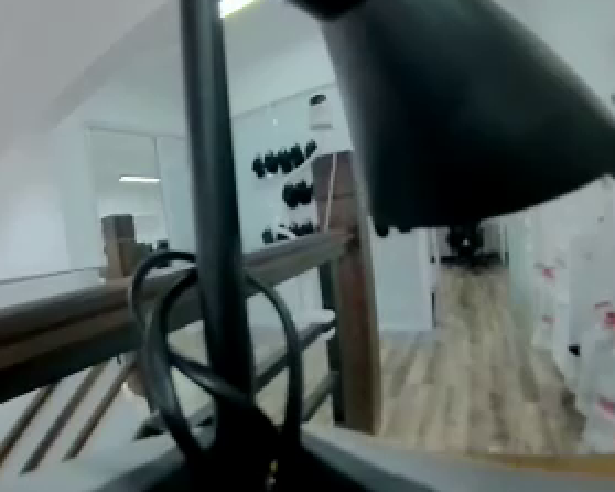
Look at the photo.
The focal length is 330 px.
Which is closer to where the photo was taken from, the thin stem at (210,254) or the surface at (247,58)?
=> The thin stem at (210,254)
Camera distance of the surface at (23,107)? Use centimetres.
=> About 201.2 cm
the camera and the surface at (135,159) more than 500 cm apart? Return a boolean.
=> False
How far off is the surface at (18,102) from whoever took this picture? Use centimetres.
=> About 204.1 cm
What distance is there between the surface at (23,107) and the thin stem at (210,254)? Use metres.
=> About 3.186 m
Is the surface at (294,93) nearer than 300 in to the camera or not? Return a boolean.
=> True
